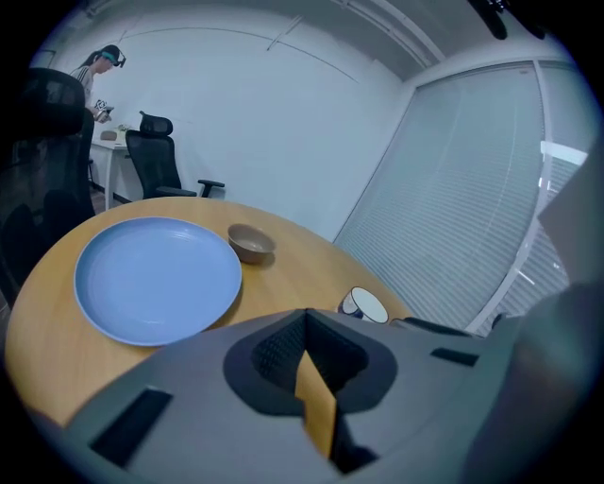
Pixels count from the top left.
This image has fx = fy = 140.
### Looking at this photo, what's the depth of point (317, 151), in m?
The camera is 1.167 m from point (317, 151).

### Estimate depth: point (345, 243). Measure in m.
About 1.115 m.

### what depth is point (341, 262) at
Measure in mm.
Looks like 574 mm.

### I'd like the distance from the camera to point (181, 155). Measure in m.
Around 0.947 m.

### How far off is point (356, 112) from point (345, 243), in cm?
About 121.6 cm.

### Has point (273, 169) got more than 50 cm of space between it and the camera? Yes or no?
Yes

